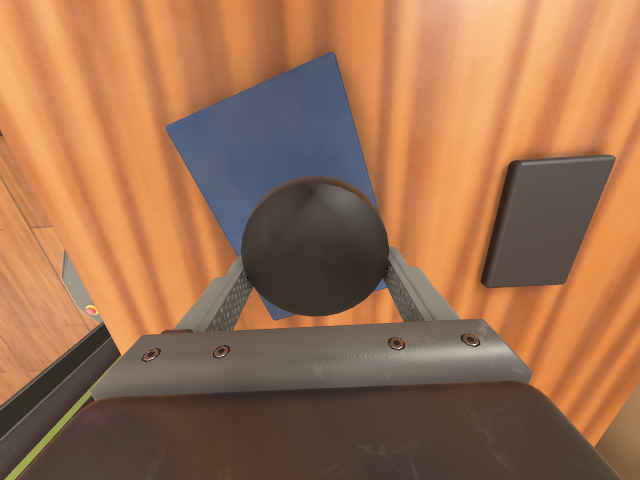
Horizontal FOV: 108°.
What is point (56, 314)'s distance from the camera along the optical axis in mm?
1254

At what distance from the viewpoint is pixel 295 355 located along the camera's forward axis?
65mm

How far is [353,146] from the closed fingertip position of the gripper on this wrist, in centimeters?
10.6

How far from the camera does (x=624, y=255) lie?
264 mm

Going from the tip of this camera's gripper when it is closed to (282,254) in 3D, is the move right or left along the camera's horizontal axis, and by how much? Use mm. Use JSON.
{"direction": "left", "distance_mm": 18}

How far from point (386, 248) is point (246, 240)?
0.259ft

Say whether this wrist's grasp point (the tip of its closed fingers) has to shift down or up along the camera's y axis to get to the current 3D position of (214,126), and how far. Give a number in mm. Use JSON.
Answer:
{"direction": "up", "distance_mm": 110}

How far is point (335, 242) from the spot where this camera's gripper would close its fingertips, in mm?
44

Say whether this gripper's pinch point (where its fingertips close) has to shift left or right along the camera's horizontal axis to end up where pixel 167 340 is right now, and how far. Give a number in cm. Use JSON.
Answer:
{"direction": "left", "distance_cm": 4.6}

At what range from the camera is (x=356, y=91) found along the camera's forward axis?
0.203 m

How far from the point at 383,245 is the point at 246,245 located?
7.7 centimetres

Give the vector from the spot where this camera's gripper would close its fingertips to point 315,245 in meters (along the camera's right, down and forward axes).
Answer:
(-0.001, -0.013, -0.039)

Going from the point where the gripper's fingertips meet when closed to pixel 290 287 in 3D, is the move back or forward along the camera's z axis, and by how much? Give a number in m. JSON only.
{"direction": "back", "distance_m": 0.029}

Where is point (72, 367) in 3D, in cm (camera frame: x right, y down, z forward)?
(-68.8, 35.4, 64.7)

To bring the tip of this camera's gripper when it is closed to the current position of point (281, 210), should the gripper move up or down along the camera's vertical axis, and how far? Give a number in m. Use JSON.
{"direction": "up", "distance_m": 0.032}

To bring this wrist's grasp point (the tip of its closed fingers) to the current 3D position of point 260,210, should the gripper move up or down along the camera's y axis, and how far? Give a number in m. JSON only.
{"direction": "up", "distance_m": 0.032}

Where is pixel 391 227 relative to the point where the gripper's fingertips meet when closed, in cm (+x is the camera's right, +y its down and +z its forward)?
(7.9, -3.0, 8.9)

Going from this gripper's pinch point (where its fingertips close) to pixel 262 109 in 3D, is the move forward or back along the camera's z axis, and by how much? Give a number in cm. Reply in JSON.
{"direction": "forward", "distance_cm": 2.3}

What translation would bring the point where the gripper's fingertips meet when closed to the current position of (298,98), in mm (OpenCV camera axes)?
(-15, -128, 20)

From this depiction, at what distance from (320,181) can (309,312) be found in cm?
8.0
